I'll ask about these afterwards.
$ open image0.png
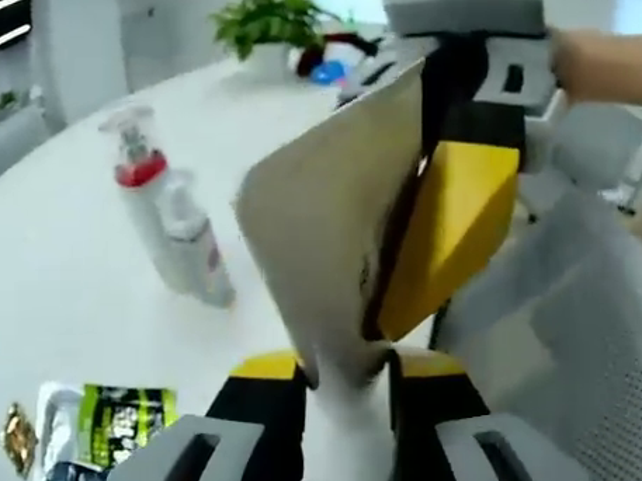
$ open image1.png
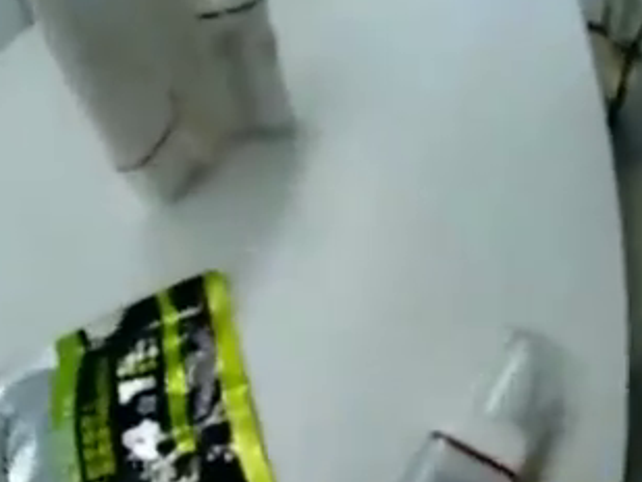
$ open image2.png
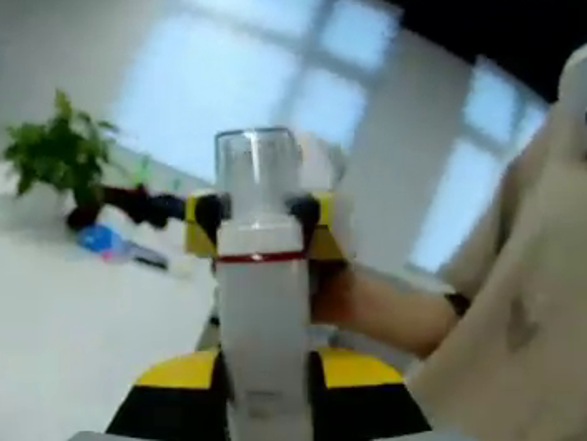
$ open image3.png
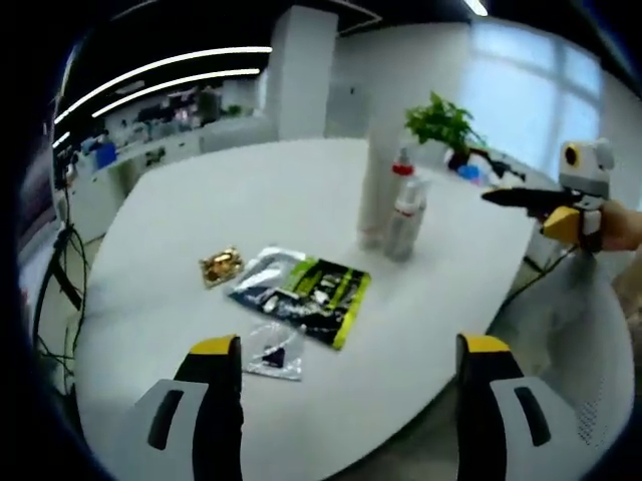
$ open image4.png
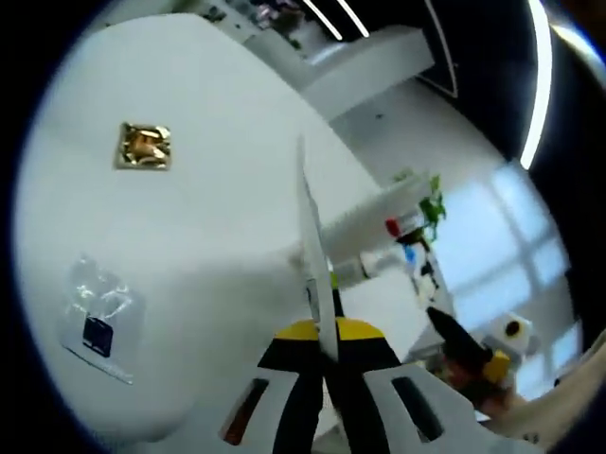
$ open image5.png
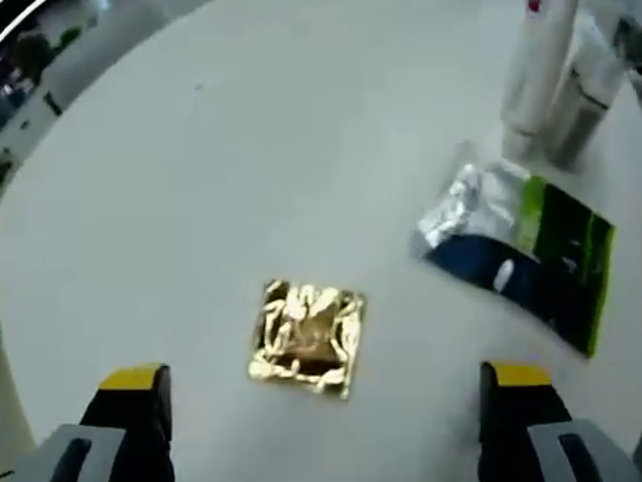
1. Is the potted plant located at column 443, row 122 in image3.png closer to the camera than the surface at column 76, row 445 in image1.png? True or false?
false
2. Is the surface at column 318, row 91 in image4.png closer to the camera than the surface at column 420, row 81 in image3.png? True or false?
false
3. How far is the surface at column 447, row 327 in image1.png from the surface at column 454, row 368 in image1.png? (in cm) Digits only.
1.7
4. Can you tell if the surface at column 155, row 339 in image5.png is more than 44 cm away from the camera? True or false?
false
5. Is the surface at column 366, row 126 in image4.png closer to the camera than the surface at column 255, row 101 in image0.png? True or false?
false
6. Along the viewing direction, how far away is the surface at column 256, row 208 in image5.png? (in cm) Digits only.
21.3
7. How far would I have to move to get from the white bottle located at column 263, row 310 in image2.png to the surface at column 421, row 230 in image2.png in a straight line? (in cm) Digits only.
251.5
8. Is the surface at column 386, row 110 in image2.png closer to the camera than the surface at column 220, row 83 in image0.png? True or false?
false
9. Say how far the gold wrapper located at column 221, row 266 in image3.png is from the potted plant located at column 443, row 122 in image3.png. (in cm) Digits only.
106.1
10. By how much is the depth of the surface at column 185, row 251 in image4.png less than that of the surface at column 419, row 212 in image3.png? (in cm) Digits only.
15.6
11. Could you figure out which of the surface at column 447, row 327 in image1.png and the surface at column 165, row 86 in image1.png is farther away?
surface at column 165, row 86 in image1.png
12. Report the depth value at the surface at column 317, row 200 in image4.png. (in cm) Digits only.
41.0
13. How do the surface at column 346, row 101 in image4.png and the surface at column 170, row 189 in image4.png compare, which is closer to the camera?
surface at column 170, row 189 in image4.png
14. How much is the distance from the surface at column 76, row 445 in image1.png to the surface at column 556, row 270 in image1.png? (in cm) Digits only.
20.9
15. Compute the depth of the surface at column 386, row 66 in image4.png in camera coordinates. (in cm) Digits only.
189.7
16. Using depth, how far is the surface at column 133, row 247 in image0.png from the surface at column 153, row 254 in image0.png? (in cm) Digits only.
11.3
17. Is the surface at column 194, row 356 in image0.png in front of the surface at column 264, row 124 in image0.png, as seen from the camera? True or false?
true
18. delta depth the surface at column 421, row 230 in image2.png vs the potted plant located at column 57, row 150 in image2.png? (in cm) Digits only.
162.3
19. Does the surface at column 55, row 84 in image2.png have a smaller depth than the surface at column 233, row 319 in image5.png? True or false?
false
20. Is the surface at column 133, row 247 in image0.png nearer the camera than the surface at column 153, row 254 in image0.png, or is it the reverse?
surface at column 153, row 254 in image0.png
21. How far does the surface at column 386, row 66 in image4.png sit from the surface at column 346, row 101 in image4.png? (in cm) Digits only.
81.8
